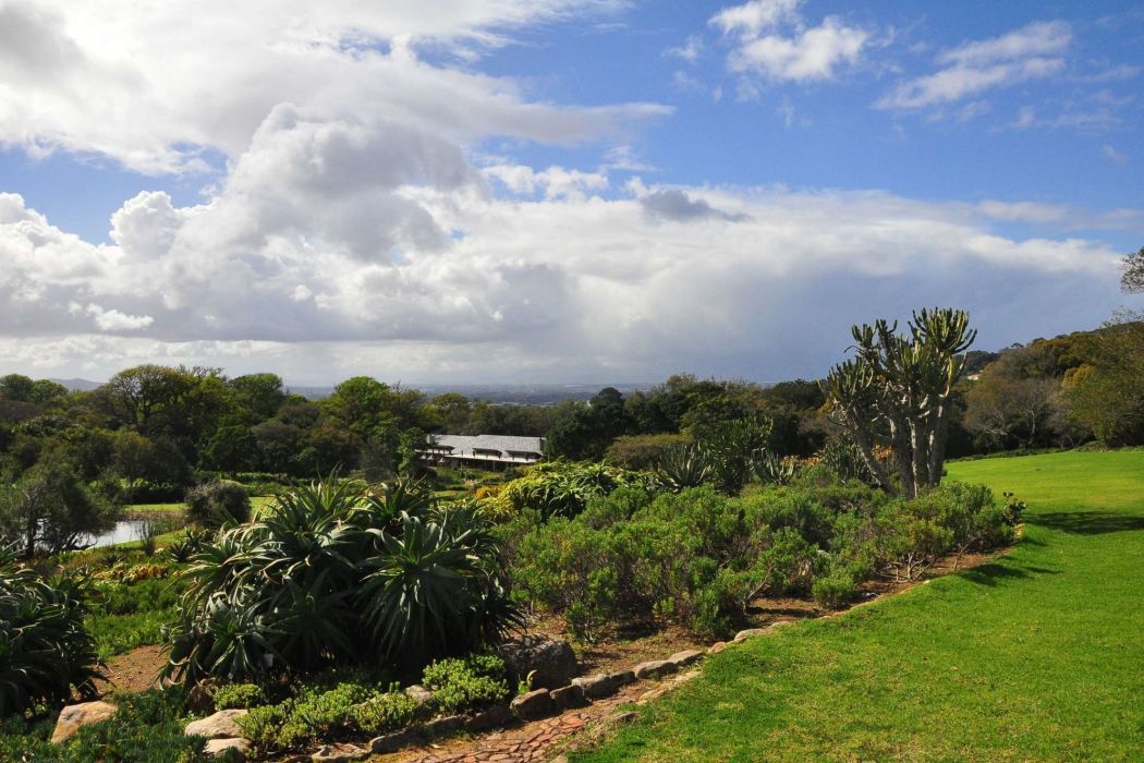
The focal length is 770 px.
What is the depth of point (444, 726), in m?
5.82
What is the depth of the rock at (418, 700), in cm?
610.2
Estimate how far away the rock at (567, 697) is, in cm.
645.3
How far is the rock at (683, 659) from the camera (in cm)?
724.6
